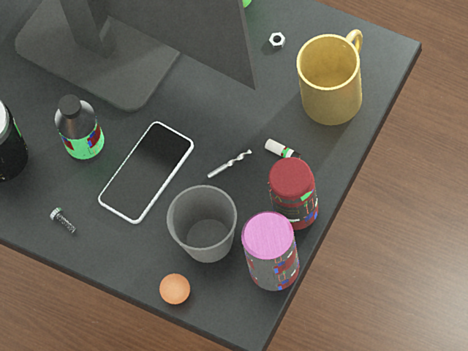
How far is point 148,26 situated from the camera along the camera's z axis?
7.784ft

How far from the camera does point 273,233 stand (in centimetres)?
223.8

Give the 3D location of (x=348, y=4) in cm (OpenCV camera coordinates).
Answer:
(22.2, -33.1, 343.3)

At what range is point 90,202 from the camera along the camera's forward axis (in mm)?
2415

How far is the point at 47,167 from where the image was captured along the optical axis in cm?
244.3

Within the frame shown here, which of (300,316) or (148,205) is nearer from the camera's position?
(148,205)

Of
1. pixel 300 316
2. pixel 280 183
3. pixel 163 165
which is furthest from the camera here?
pixel 300 316

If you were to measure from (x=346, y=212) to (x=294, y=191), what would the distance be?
1.000 m

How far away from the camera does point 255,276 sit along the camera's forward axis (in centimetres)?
230.9

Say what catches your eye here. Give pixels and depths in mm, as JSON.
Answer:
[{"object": "battery", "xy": [281, 149], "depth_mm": 2403}]

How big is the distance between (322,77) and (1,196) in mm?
472

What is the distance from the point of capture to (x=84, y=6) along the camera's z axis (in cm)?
236.3

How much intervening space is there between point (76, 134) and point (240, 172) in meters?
0.231

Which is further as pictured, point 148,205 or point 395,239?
point 395,239

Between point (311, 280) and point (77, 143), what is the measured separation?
928mm

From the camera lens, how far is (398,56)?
245.9cm

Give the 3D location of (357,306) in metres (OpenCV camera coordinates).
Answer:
(0.222, 0.234, 3.180)

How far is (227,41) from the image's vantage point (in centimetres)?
226.1
